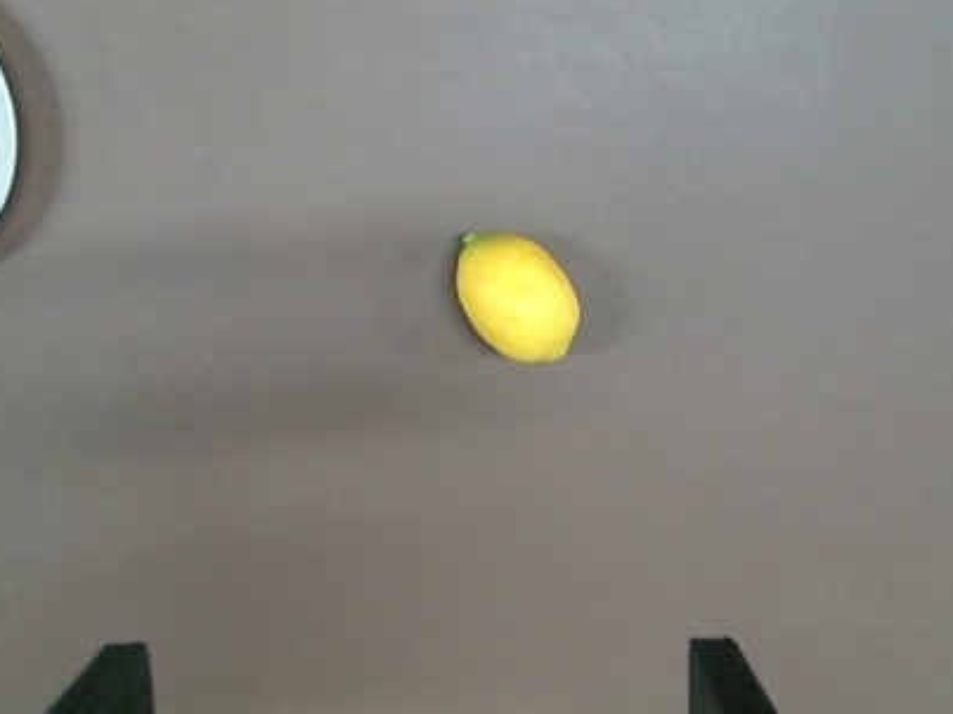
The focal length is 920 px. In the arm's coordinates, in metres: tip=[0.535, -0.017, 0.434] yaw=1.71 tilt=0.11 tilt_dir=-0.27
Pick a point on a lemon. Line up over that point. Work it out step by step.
Lemon: pixel (516, 294)
Spot straight below the gripper: (485, 285)
Gap right in the image ≈ 0.018 m
Gap up in the image ≈ -0.004 m
Image right, in the arm's axes = (cos(yaw), sin(yaw)) = (cos(1.71), sin(1.71)) = (-0.139, 0.990)
Image up, in the arm's axes = (-sin(yaw), cos(yaw)) = (-0.990, -0.139)
Move = gap right · image right + gap up · image up = 0.018 · (-0.139, 0.990) + (-0.004) · (-0.990, -0.139) = (0.001, 0.018) m
Target = tip + move = (0.535, -0.017) + (0.001, 0.018) = (0.536, 0.001) m
Length of the move = √(0.001² + 0.018²) = 0.018 m
Lined up to begin with (within 0.02 m)? 0.018 < 0.02, so yes
